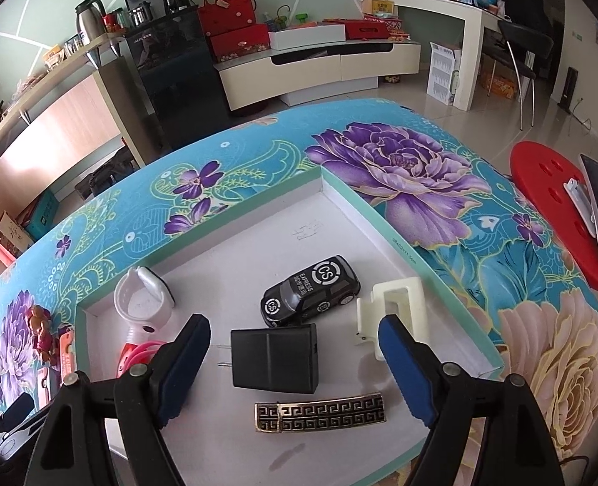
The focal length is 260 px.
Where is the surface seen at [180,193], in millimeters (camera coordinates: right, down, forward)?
(-144, -62, 283)

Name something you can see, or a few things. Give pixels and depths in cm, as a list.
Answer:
- black plug (275, 357): 14.1 cm

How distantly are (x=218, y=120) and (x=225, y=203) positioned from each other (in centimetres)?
105.4

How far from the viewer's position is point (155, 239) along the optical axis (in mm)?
249

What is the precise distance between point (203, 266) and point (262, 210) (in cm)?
7.5

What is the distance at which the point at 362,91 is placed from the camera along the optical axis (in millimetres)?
1379

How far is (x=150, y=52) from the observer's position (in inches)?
27.72

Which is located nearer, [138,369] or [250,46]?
[138,369]

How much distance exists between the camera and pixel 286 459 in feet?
0.400

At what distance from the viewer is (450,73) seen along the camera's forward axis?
107.2cm

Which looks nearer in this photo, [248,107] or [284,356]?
[284,356]

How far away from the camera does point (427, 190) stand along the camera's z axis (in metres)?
0.238

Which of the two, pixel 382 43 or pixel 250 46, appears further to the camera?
pixel 382 43

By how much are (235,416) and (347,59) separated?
5.019 feet

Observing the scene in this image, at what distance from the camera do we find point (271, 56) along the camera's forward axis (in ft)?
3.251

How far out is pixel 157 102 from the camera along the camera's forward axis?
895 mm

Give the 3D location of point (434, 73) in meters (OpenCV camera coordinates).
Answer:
(0.858, -1.075, 1.179)

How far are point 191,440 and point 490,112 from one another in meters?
2.112
